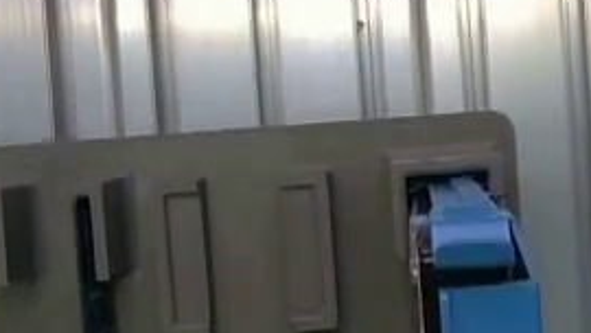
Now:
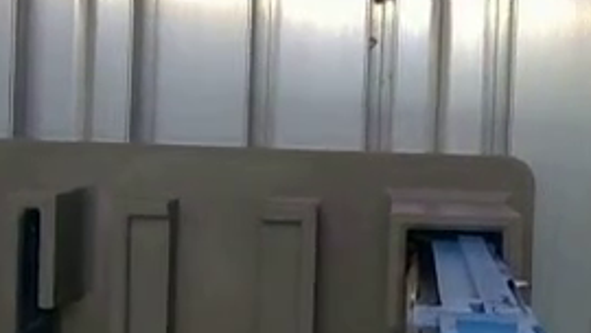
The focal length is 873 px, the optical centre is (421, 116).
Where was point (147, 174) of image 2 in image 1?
[177, 158]
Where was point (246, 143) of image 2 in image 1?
[259, 124]
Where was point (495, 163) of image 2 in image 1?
[478, 116]
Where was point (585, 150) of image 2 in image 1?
[555, 98]
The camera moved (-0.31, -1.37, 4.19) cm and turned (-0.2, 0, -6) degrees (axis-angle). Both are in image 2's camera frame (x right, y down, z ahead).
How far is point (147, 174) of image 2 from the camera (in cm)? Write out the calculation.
In image 1: (177, 158)
Lens distortion: small
Without the rotation = (177, 158) rotated by (0.2, 0, 6) degrees = (174, 129)
Shift in y = 129 − 174 = -45 px
Pixels from centre = 129 − 116 = 13 px
Depth = (focal length × move down − pixels from centre × move ahead) ÷ shift = (873 × (-1.37) − 13 × 4.19) ÷ (-45) = (-1196.01 − 54.47) ÷ (-45) = -1250.48 ÷ (-45) = 27.8 cm
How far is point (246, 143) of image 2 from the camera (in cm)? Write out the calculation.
In image 1: (259, 124)
Lens distortion: small
Without the rotation = (259, 124) rotated by (0.2, 0, 6) degrees = (259, 104)
Shift in y = 104 − 143 = -39 px
Pixels from centre = 104 − 116 = -12 px
Depth = (focal length × move down − pixels from centre × move ahead) ÷ shift = (873 × (-1.37) − (-12) × 4.19) ÷ (-39) = (-1196.01 − (-50.28)) ÷ (-39) = -1145.73 ÷ (-39) = 29.4 cm
